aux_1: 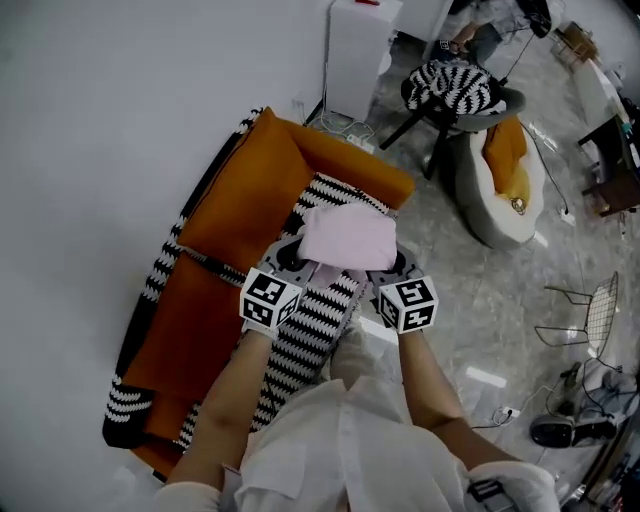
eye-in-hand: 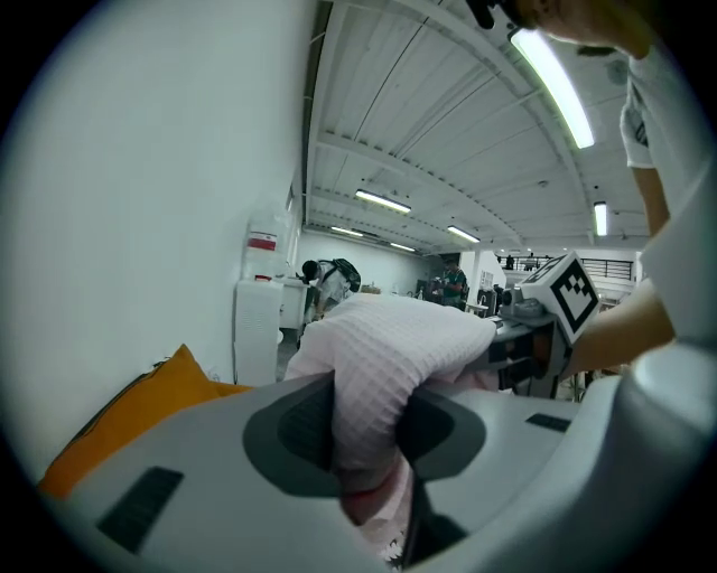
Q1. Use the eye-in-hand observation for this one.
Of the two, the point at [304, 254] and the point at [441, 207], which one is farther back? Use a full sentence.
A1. Of the point at [304, 254] and the point at [441, 207], the one farther from the camera is the point at [304, 254].

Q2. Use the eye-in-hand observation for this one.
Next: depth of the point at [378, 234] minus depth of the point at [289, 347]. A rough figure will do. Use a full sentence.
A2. Relative to the camera, the point at [378, 234] is deeper than the point at [289, 347] by 11 ft.

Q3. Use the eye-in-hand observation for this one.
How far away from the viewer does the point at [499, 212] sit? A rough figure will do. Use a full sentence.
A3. Measured from the camera, the point at [499, 212] is 9 ft away.

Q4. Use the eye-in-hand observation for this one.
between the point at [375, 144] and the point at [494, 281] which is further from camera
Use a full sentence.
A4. Between the point at [375, 144] and the point at [494, 281], the more distant from the lens is the point at [494, 281].

